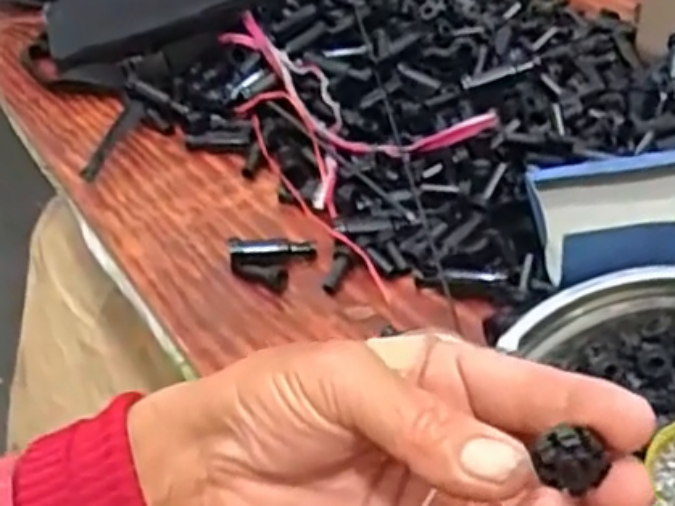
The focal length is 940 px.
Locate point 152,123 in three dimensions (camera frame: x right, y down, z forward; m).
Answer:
(-0.183, -0.127, 0.914)

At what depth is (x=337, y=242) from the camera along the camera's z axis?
28.46 inches

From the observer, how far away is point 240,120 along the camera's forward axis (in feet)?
2.866

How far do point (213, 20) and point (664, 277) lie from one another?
54.7cm

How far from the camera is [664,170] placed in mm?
667

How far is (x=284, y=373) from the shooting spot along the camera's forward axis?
28.8 cm

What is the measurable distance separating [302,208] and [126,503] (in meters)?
0.483

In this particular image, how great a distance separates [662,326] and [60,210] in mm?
773

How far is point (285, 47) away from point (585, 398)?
28.10 inches

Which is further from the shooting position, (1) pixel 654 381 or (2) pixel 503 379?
(1) pixel 654 381

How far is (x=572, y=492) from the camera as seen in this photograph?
260mm

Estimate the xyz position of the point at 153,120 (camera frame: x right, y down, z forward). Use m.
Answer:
(-0.181, -0.131, 0.916)

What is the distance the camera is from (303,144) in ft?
2.730

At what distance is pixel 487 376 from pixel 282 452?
2.64 inches

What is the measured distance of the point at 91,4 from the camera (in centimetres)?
107.2

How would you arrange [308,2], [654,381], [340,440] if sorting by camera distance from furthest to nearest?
1. [308,2]
2. [654,381]
3. [340,440]

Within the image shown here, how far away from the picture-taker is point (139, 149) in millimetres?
889

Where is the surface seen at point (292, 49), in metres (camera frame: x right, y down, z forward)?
(-0.046, -0.200, 0.924)

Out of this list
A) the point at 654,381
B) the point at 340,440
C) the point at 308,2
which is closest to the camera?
the point at 340,440

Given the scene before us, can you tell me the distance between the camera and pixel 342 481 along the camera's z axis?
304mm

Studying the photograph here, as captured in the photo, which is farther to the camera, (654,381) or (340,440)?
(654,381)

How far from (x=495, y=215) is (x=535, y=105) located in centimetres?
12.1
